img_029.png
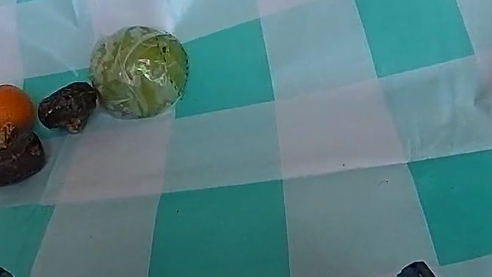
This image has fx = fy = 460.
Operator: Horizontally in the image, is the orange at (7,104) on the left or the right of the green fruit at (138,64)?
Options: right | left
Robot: left
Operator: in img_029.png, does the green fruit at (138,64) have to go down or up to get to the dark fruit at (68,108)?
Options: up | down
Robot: down
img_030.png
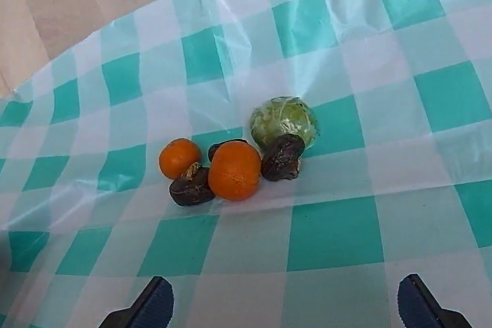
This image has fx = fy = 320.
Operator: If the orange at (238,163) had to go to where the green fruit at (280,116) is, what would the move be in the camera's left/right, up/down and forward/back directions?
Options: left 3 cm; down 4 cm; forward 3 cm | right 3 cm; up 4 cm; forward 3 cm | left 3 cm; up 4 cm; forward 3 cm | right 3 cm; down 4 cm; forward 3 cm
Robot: right 3 cm; up 4 cm; forward 3 cm
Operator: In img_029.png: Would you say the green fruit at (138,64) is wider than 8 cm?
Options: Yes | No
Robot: No
